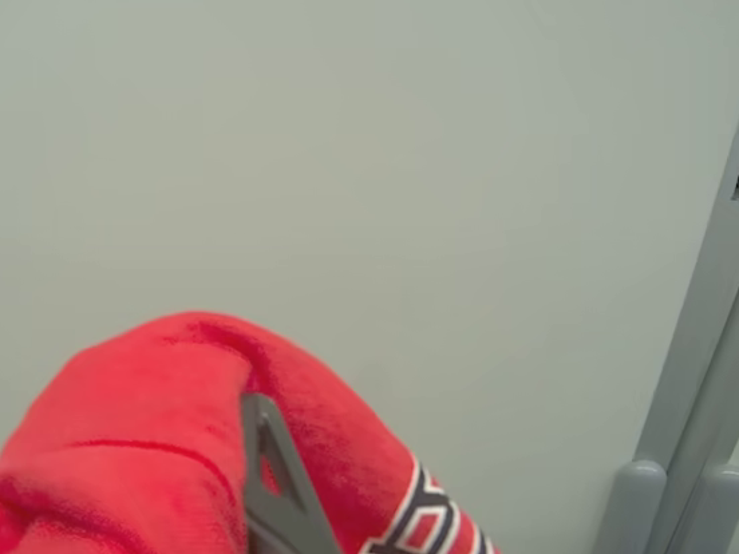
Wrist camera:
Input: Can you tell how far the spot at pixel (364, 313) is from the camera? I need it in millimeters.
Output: About 579 mm
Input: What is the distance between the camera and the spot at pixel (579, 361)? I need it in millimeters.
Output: About 592 mm
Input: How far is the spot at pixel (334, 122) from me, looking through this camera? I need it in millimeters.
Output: About 533 mm
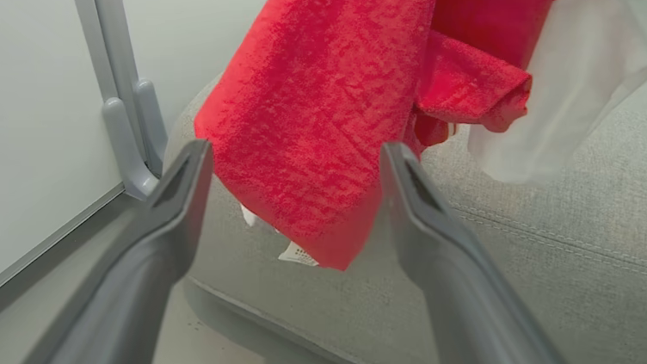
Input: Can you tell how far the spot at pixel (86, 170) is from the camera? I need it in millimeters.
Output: About 641 mm
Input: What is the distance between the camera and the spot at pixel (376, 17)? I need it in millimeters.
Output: About 193 mm
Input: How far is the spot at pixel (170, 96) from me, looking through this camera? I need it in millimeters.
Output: About 764 mm
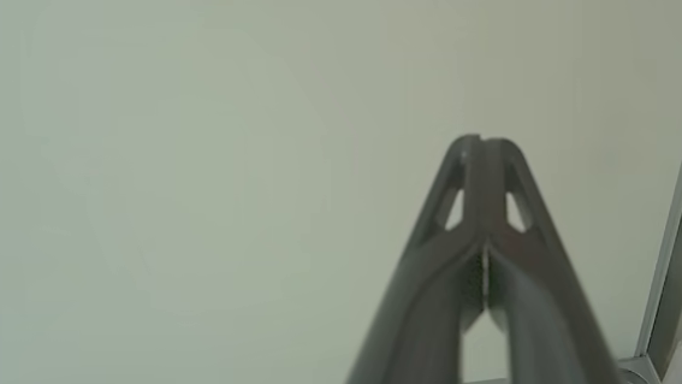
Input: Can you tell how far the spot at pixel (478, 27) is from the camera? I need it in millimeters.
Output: About 628 mm
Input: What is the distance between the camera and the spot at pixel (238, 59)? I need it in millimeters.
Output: About 678 mm
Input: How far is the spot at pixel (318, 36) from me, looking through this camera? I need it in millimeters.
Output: About 659 mm
